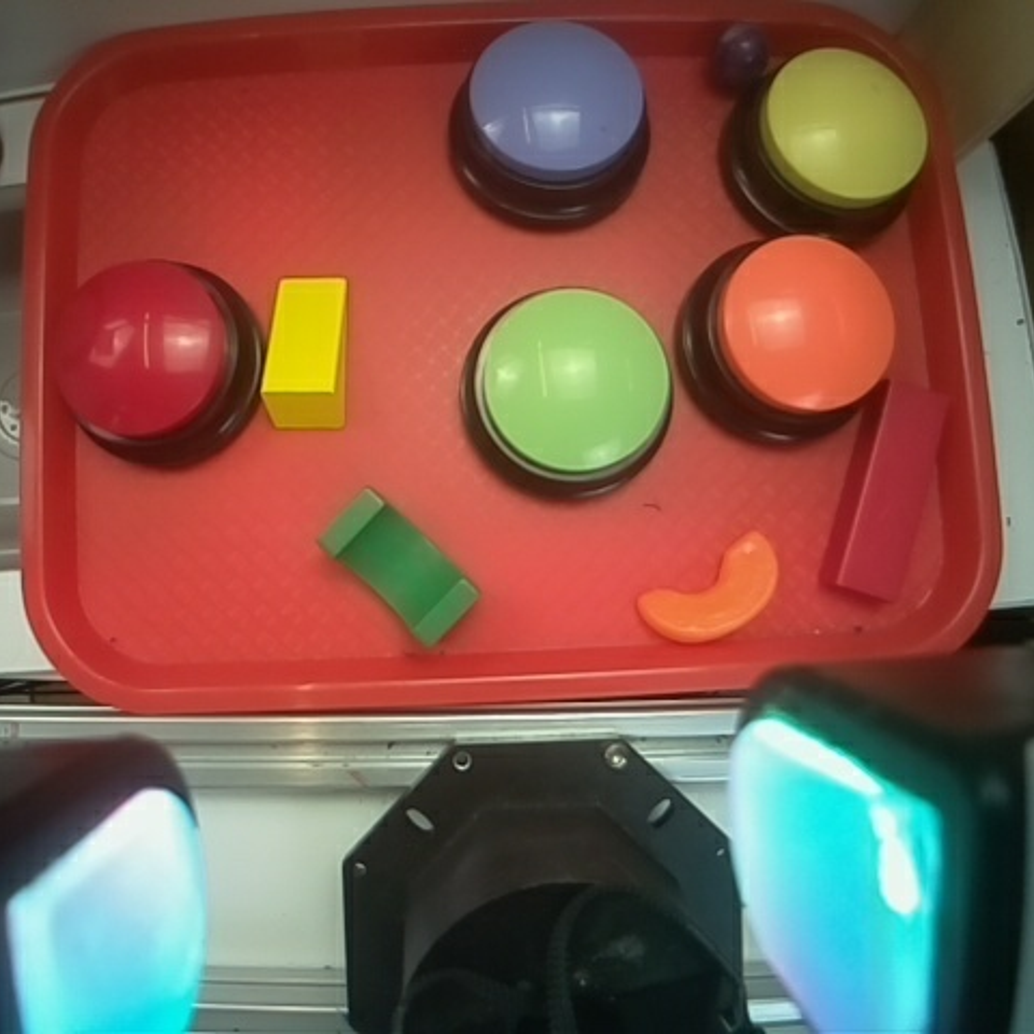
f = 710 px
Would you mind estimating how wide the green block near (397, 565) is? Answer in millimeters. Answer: 29 millimeters
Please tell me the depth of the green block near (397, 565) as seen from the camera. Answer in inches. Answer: 10.7 inches
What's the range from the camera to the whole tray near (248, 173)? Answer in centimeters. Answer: 30.3 centimeters
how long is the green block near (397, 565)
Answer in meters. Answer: 0.061 meters
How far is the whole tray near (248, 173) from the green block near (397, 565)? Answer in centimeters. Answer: 18.5 centimeters
